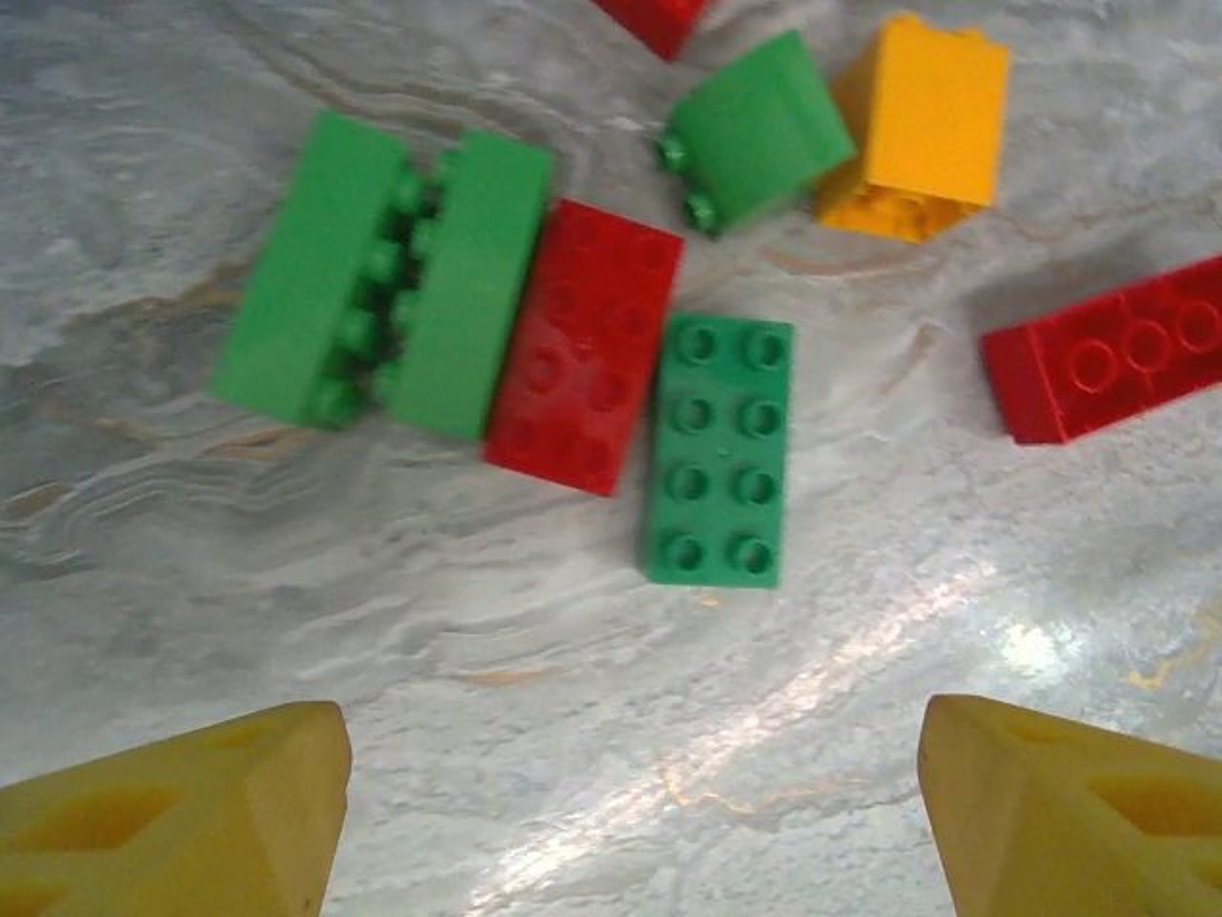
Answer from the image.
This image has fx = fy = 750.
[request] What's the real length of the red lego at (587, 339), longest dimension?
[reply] Roughly 6.2 cm
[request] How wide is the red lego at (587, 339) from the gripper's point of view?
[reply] Roughly 3.2 cm
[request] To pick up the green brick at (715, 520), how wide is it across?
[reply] Roughly 3.1 cm
